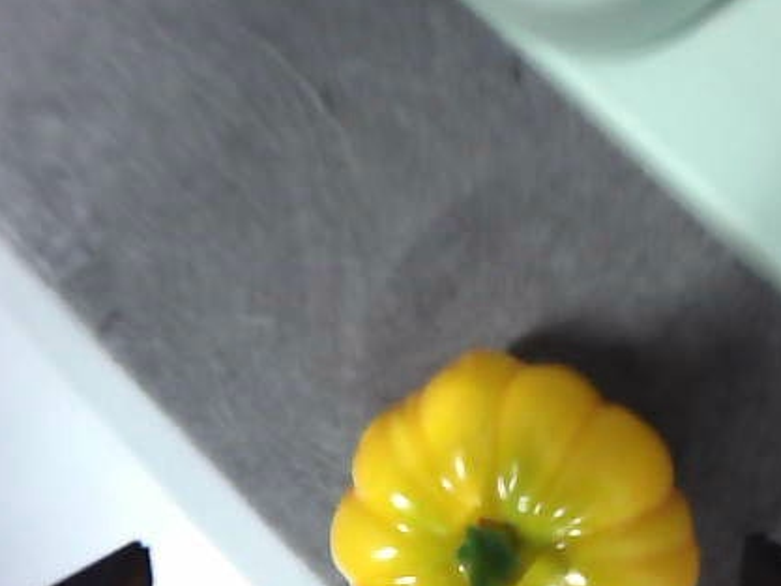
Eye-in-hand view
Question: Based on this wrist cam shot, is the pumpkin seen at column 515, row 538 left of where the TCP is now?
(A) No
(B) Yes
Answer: A

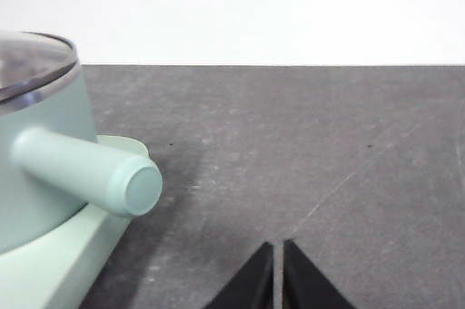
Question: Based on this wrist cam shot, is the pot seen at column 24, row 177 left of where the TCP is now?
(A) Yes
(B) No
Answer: A

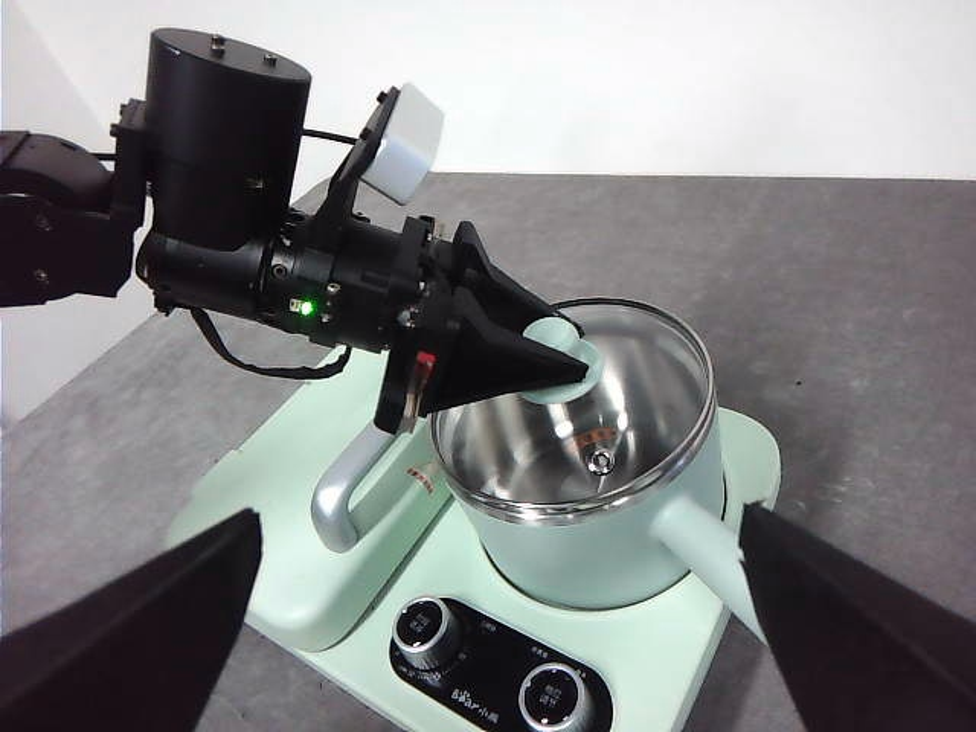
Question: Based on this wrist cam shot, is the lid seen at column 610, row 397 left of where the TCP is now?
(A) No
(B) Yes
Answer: A

